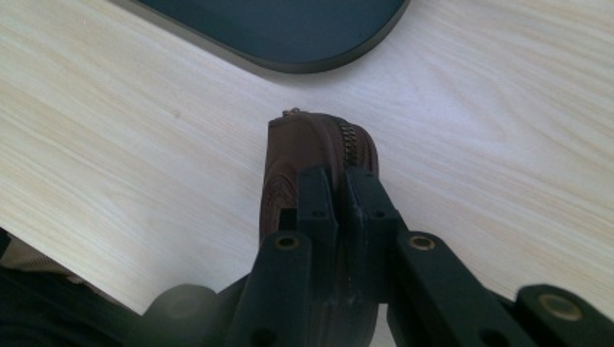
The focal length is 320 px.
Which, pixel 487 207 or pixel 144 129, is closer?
pixel 487 207

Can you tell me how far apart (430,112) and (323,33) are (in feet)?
0.283

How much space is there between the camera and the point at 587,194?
0.194 metres

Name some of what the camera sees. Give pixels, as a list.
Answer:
- brown zippered pouch (290, 155)

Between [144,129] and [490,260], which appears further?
[144,129]

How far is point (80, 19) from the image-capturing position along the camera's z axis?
0.231m

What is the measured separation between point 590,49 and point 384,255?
8.17 inches

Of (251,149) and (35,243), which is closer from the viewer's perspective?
(251,149)

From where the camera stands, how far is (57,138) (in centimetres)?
24.0

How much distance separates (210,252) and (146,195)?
64mm

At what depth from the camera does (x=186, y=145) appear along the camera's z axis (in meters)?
0.226

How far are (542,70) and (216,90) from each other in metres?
0.210

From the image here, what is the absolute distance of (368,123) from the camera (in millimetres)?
208

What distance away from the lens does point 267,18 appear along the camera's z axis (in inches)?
8.27

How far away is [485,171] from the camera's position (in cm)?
20.1

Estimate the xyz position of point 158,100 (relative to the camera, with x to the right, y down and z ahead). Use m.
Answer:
(-0.107, -0.053, 0.227)

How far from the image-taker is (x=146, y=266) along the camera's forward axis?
23.7 cm

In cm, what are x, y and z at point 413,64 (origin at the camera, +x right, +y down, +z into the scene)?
(6.9, -7.0, 20.2)
